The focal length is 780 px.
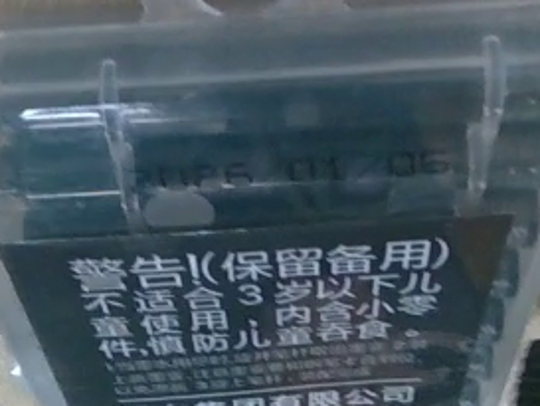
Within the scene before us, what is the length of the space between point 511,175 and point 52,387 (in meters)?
0.053

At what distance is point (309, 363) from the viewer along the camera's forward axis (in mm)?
83

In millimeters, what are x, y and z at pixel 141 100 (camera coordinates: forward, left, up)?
(58, 10, 8)

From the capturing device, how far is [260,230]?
2.63 inches

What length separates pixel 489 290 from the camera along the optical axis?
0.075 m

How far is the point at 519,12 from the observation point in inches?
2.37

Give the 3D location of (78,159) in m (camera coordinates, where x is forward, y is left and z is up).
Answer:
(0.061, 0.015, 0.003)

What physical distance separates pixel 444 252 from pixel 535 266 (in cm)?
1.0

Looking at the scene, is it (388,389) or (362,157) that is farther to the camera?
(388,389)

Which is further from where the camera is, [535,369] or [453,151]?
[535,369]

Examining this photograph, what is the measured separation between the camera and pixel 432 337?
3.15 inches

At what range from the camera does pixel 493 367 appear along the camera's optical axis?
87 millimetres

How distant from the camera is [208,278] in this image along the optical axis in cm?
7.1

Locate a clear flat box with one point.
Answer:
(252, 218)

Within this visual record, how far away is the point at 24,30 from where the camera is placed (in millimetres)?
61

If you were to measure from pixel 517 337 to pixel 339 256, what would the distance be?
0.086ft
